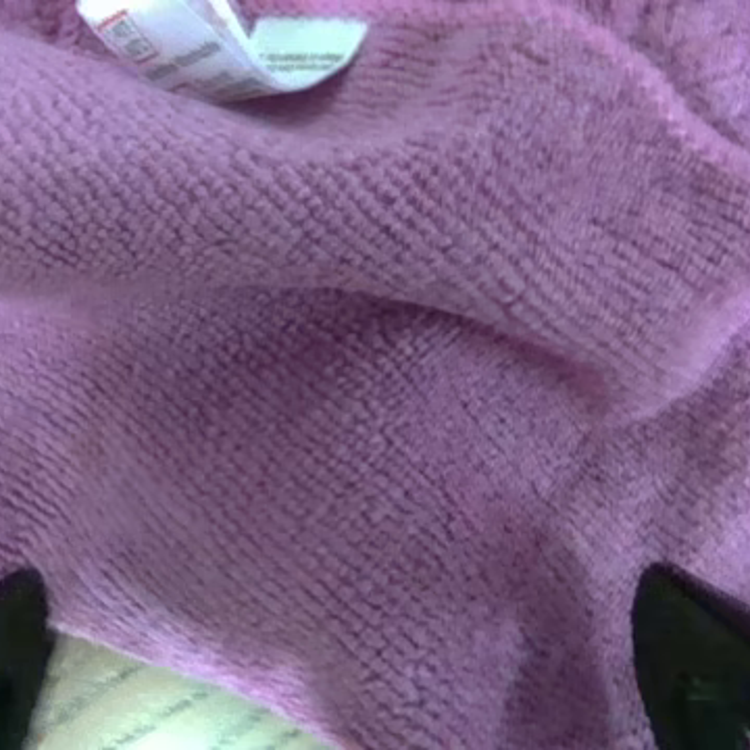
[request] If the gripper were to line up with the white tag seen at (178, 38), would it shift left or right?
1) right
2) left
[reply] 2
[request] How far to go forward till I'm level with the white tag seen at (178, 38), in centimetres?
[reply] 2.9 cm
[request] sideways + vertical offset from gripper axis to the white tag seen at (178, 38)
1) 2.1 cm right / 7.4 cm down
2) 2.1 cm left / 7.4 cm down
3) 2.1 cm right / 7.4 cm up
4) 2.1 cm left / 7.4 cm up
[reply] 4
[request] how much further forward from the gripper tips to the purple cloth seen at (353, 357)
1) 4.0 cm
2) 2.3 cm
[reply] 2
